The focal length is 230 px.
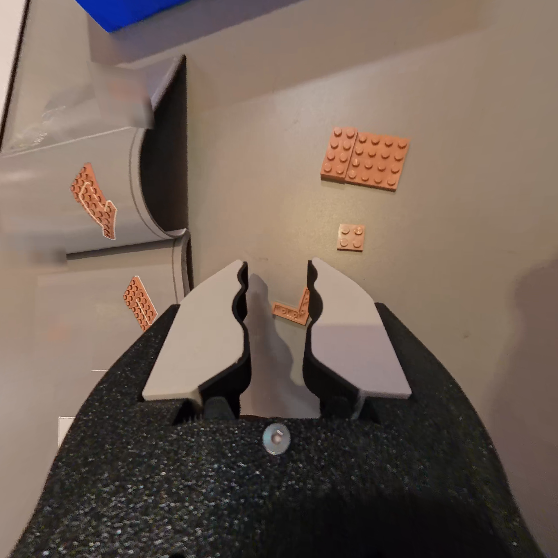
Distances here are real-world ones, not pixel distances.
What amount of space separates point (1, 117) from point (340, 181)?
0.32 meters

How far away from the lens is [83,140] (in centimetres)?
14.8

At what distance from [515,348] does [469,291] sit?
0.04 meters

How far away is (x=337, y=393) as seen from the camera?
67 millimetres

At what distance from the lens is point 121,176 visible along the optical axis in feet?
0.44

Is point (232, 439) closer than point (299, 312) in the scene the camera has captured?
Yes

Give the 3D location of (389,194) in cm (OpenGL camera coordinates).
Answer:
(7.0, 5.3, -14.8)

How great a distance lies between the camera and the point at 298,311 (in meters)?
0.15

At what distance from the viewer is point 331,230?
155 mm

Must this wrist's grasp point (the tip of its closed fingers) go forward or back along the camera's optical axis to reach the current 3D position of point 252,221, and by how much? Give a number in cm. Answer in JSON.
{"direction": "forward", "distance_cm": 2.2}

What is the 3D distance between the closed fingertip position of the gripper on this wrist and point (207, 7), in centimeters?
21.3

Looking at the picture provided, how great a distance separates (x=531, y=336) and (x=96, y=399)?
0.650ft

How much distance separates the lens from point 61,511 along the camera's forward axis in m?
0.04

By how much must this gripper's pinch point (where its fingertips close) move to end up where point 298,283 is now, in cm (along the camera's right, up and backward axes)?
(1.4, -1.2, -1.3)

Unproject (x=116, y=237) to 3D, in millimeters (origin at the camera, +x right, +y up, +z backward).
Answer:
(-106, 27, -153)

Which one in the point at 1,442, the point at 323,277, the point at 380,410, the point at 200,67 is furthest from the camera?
the point at 1,442

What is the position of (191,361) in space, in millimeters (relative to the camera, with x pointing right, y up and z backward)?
(-27, -25, -71)

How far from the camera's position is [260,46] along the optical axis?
0.17m

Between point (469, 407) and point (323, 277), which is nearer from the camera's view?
point (469, 407)

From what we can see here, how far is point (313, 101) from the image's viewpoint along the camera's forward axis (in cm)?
16.1

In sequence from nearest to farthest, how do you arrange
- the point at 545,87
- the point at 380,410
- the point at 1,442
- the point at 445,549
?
1. the point at 445,549
2. the point at 380,410
3. the point at 545,87
4. the point at 1,442

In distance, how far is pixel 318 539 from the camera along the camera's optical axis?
0.123 ft

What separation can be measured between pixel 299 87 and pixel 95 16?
180 mm

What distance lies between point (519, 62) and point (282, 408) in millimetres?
253

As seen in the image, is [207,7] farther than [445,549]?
Yes

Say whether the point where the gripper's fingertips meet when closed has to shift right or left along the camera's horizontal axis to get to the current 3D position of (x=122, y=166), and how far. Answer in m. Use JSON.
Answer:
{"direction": "left", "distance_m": 0.088}

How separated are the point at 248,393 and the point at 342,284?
10.7cm
